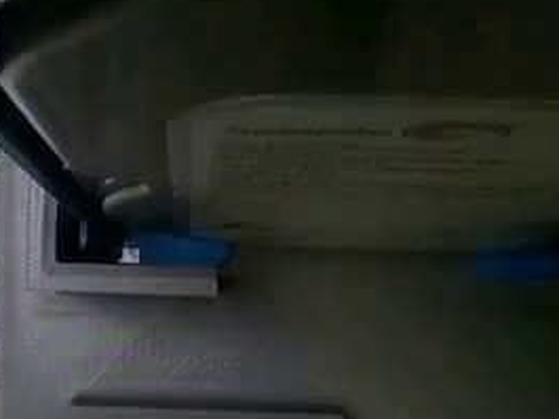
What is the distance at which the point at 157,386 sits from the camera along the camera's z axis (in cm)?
17.2

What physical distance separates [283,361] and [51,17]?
5.46 inches

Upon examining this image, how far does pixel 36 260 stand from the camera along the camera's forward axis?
0.442 feet

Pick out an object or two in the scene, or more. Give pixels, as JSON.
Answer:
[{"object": "blue bracket", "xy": [178, 251]}]

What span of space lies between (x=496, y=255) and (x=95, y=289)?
8.5 cm

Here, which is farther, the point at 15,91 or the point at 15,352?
the point at 15,352

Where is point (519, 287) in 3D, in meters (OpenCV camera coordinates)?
(0.050, 0.017, 0.183)

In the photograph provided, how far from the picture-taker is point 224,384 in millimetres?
174

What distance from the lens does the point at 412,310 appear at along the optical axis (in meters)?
0.180

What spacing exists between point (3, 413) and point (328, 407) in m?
0.070

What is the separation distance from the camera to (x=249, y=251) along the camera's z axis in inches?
7.01

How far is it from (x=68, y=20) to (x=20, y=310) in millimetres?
137

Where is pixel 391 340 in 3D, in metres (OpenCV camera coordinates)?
(0.023, 0.028, 0.179)

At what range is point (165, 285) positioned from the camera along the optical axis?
5.39 inches

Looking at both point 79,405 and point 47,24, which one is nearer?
point 47,24

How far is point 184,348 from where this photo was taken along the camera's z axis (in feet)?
0.570

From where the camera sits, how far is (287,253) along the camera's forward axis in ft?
0.586
